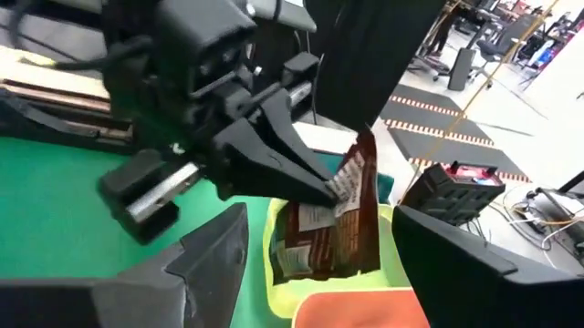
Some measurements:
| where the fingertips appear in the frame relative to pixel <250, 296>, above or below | Above. |
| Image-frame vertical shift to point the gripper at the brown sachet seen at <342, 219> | Down. |
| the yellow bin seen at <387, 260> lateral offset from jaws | Right: 11.5 cm. |
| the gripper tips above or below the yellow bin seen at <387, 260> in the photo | Above. |
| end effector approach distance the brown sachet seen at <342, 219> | 5.0 cm. |
